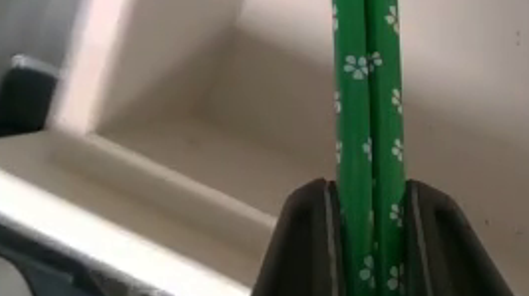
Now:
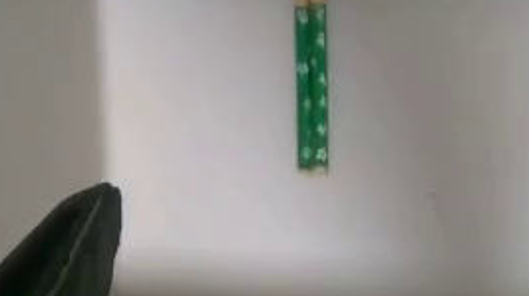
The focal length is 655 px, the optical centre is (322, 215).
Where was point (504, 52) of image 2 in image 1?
out of view
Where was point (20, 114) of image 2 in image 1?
out of view
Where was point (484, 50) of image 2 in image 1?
out of view
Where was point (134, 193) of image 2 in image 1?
out of view
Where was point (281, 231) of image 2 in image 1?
hidden
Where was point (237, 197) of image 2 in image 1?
out of view
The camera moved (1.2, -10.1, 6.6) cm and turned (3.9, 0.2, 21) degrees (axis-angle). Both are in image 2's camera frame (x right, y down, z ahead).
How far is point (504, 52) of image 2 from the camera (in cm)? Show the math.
In image 1: out of view, so can't triangulate
Depth: about 30.0 cm
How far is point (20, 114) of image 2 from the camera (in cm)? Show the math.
In image 1: out of view, so can't triangulate
Depth: about 24.1 cm
